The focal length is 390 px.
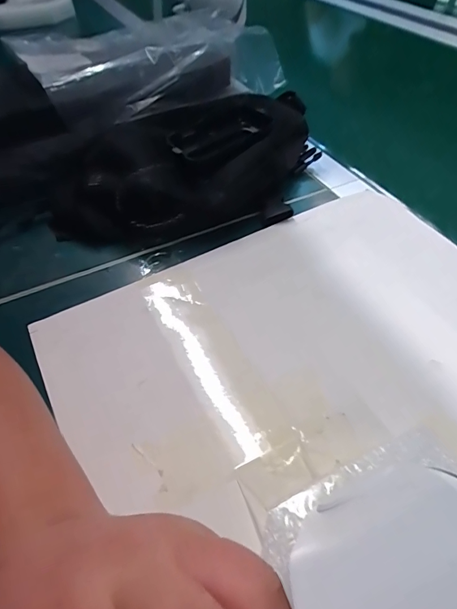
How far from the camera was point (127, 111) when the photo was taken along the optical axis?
1.313ft

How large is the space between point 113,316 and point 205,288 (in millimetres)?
78

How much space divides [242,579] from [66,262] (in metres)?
0.311

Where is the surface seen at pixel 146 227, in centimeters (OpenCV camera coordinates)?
(-7.7, -7.2, 36.7)

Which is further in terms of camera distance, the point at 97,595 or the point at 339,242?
the point at 339,242

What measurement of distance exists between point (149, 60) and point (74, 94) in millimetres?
81

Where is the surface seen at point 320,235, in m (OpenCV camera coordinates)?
(0.083, -0.062, 0.355)

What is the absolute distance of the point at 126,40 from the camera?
0.507 meters

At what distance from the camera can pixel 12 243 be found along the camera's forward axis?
1.207ft

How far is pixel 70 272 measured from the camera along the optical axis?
1.140 feet

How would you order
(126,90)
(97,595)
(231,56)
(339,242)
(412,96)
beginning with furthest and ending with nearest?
(412,96)
(231,56)
(126,90)
(339,242)
(97,595)

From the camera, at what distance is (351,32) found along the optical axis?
1.561 meters

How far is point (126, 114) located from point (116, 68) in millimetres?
41

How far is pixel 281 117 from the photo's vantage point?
387 mm

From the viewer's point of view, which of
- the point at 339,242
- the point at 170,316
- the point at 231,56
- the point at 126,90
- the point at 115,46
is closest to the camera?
the point at 170,316

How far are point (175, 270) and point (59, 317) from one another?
103 millimetres

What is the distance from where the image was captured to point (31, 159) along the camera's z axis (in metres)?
0.385

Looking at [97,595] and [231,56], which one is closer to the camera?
[97,595]

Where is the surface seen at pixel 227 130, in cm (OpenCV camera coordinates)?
(-0.2, -18.4, 41.6)

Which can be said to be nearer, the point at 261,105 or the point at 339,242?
the point at 339,242

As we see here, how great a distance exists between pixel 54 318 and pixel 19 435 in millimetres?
140

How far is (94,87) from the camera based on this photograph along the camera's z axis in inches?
14.85

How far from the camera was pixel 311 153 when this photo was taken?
0.439m
